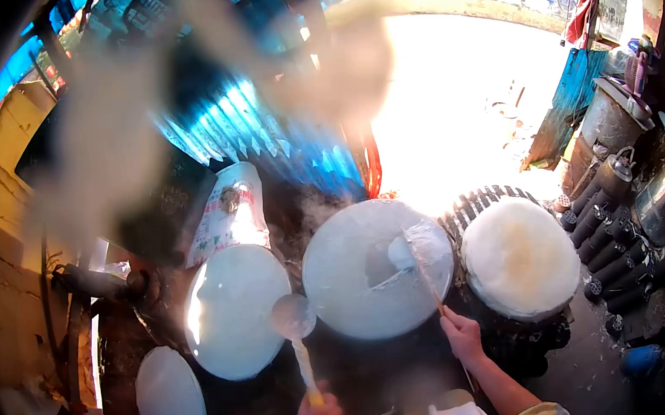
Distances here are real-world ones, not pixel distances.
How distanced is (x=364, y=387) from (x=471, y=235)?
0.650m

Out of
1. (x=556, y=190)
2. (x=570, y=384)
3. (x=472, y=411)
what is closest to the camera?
(x=472, y=411)

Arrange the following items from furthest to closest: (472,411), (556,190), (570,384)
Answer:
(556,190) > (570,384) > (472,411)

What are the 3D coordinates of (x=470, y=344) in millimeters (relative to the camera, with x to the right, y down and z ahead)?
(235, 233, 361)

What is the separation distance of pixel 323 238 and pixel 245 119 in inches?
24.00

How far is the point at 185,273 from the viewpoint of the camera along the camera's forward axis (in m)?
0.856

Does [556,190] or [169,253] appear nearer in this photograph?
[169,253]

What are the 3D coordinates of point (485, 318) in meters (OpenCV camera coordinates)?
(0.403, 0.291, 0.566)

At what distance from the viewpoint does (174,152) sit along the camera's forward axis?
3.069 ft

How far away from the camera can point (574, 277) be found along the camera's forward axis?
45.5 cm

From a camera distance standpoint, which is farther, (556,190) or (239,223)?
(556,190)

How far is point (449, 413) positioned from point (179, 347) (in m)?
0.913

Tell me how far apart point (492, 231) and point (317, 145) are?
0.784 metres

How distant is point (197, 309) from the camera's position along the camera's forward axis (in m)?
0.633

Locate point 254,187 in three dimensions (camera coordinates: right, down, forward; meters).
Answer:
(-0.328, -0.088, 1.073)

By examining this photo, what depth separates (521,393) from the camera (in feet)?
0.842

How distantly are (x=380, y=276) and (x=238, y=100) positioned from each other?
0.799 m

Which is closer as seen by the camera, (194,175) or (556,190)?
(194,175)

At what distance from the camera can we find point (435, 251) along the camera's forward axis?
571 millimetres

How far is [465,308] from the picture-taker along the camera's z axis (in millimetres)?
600

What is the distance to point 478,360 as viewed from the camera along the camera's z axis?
33.4 cm

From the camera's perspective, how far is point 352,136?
3.623 feet

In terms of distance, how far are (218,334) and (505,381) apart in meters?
0.647
